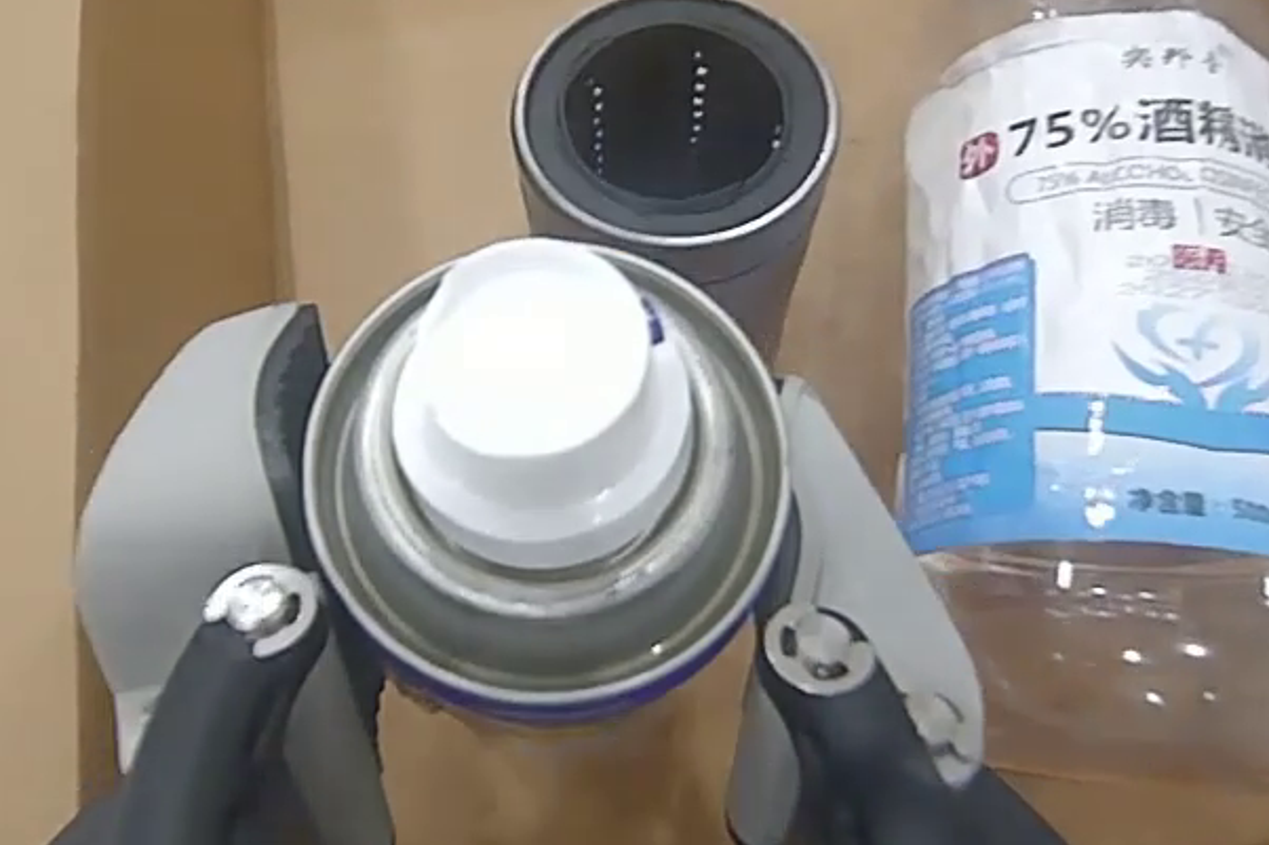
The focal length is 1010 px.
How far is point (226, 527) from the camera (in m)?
0.103
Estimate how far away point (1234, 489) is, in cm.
13.1
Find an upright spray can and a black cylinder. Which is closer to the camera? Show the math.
Upright spray can: pixel (525, 390), depth ≈ 8.7 cm
Black cylinder: pixel (671, 146), depth ≈ 17.1 cm
Compare the depths: 8.7 < 17.1
Answer: upright spray can
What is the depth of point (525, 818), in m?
0.184
